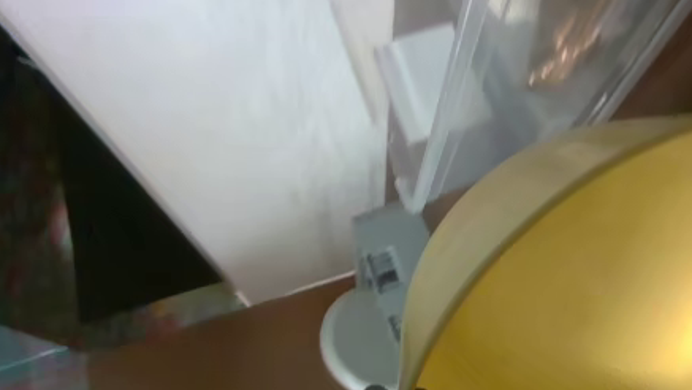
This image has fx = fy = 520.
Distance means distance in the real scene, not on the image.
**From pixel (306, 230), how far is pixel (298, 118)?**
38.5 centimeters

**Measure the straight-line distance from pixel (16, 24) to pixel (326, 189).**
54.5 centimeters

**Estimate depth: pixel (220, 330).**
130.7 centimeters

